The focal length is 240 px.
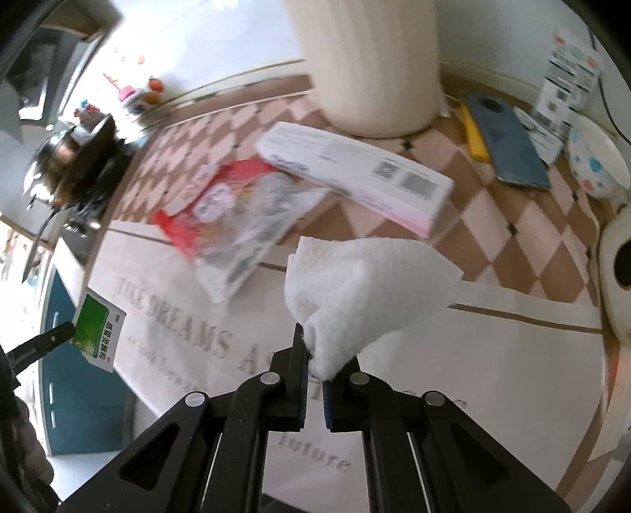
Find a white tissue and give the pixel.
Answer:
(363,288)

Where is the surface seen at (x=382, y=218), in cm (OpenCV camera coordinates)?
(6.8, -4.7, 22.9)

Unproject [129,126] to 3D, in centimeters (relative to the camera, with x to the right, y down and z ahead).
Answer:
(-66.8, -51.1, 58.5)

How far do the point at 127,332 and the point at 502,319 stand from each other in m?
0.462

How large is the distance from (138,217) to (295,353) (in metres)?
0.431

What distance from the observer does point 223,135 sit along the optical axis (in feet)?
1.189

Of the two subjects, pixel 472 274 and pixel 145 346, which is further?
pixel 145 346

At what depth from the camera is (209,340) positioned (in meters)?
0.230

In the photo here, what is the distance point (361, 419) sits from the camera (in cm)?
6.6

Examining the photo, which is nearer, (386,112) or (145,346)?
(386,112)

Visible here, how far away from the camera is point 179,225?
0.966 feet

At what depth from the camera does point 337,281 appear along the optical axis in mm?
102

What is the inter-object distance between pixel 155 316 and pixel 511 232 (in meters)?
0.424

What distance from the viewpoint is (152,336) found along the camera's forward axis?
0.257 metres

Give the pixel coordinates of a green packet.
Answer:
(97, 336)

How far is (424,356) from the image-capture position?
17.1cm

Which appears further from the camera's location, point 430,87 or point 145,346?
point 145,346

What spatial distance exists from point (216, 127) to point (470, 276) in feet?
1.529

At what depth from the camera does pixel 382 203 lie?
0.211m
